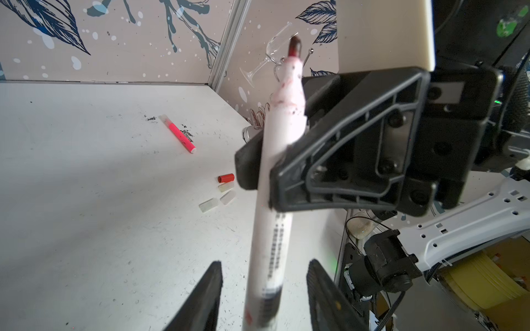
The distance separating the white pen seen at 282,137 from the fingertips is 0.066 metres.
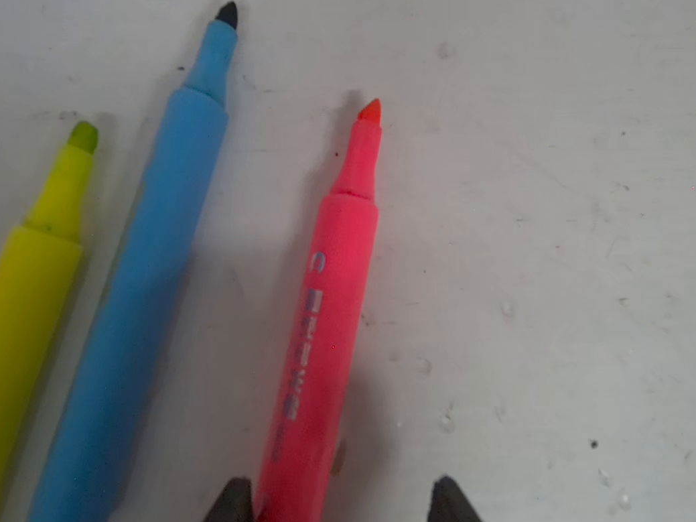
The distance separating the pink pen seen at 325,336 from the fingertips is 0.032 metres.
